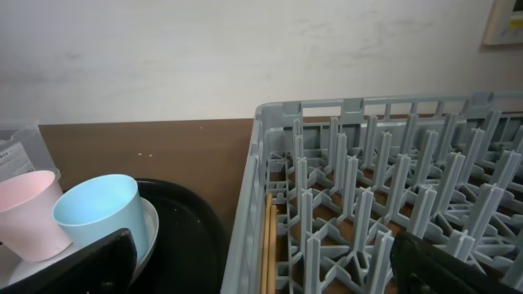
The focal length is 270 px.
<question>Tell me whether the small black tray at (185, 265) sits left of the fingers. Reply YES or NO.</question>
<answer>YES</answer>
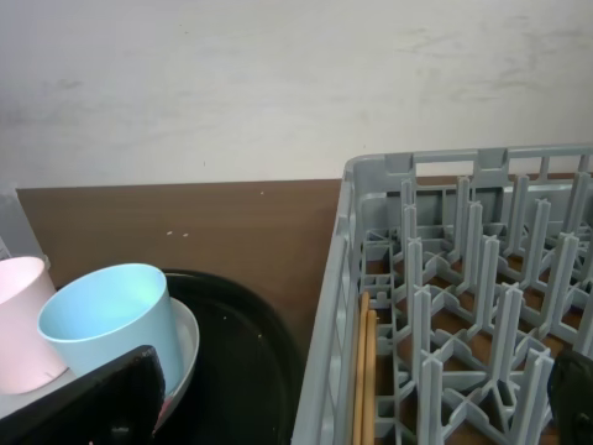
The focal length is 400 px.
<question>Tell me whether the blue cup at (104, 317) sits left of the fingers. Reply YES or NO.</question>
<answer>YES</answer>
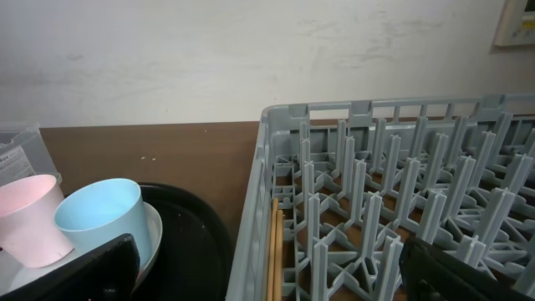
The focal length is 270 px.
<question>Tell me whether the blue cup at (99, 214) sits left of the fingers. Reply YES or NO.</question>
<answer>YES</answer>
